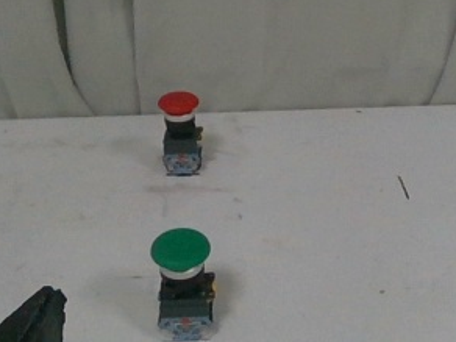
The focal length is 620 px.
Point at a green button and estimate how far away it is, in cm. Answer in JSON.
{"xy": [181, 250], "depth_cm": 40.1}
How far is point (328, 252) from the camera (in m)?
0.512
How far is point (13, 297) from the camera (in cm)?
47.2
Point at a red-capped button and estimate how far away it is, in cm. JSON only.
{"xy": [177, 103], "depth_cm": 58.1}
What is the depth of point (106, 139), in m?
0.670
